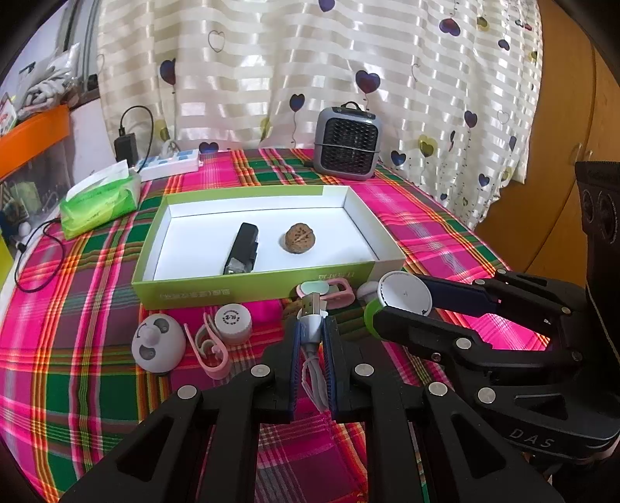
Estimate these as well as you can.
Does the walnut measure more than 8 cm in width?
No
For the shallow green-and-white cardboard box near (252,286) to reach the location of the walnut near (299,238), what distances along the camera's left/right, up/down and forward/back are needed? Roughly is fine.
Right 3 cm, up 4 cm and forward 5 cm
